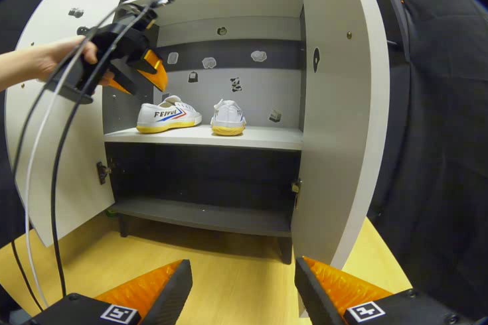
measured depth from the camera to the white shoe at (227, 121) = 16 inches
